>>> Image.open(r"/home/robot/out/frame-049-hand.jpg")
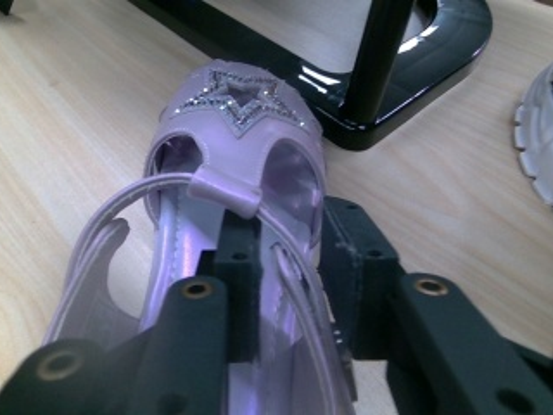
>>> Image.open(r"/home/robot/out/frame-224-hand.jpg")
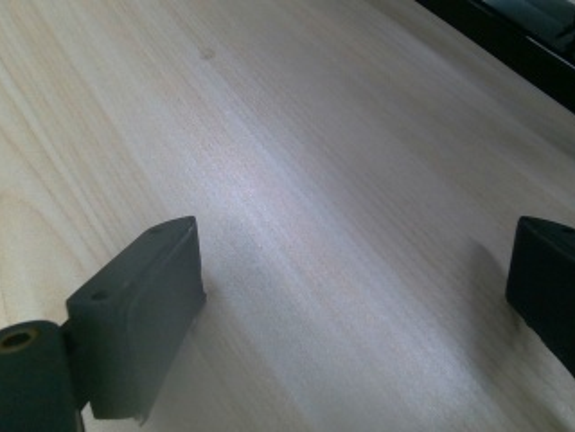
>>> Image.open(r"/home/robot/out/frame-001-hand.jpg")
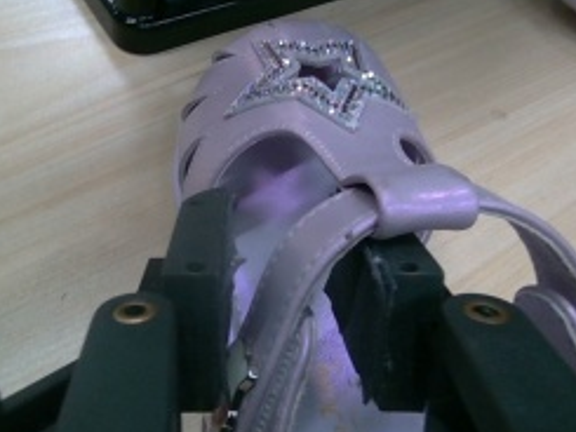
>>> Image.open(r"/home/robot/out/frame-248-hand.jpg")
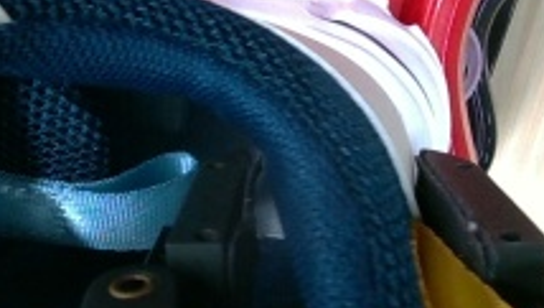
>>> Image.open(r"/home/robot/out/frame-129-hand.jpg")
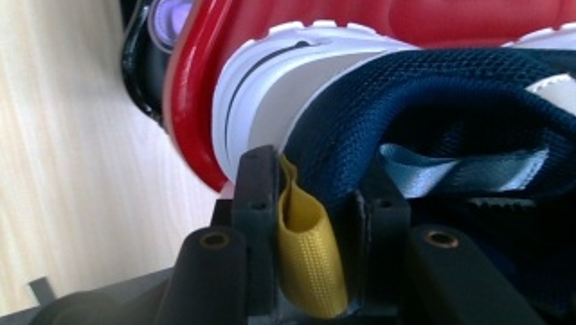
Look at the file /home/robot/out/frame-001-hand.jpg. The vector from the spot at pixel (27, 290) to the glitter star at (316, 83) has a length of 0.09m.
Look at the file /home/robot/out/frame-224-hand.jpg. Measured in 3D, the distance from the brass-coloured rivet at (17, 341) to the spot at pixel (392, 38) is 0.15m.
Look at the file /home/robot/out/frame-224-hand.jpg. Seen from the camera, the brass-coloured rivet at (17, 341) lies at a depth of 0.06m.
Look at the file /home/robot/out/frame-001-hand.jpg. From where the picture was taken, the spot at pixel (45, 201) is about 0.15m away.
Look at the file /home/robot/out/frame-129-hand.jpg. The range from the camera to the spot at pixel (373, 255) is 0.08m.
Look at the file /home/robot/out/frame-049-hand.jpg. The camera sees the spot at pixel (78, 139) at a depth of 0.18m.
